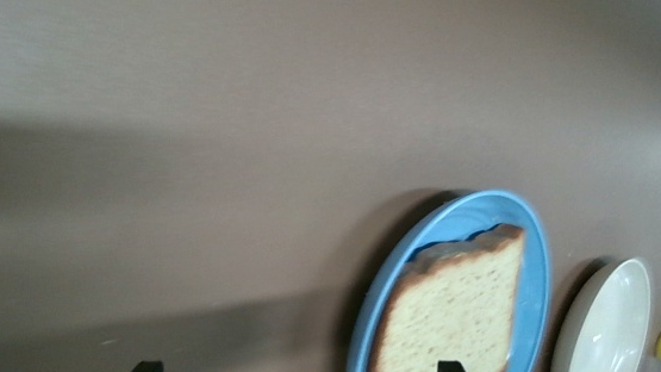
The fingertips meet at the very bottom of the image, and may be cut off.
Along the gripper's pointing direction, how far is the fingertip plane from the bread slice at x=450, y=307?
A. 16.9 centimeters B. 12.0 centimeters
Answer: B
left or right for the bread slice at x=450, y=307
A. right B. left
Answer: A
